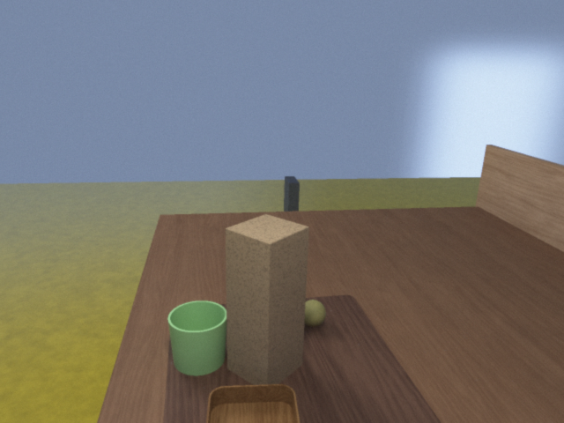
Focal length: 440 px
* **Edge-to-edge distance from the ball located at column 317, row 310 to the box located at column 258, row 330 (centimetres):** 7.3 centimetres
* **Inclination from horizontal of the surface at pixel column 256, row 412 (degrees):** 0°
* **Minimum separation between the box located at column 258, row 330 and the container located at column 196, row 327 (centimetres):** 0.7 centimetres
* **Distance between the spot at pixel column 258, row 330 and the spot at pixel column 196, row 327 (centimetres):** 14.5 centimetres
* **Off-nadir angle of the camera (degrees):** 72°
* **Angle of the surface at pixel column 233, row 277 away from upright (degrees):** 0°
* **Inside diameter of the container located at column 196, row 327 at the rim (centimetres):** 7.5 centimetres
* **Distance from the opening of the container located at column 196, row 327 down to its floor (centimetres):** 6.7 centimetres
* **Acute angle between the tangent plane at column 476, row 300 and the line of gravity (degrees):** 90°
